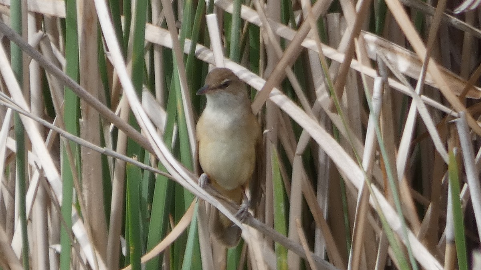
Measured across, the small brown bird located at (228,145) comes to 2 inches.
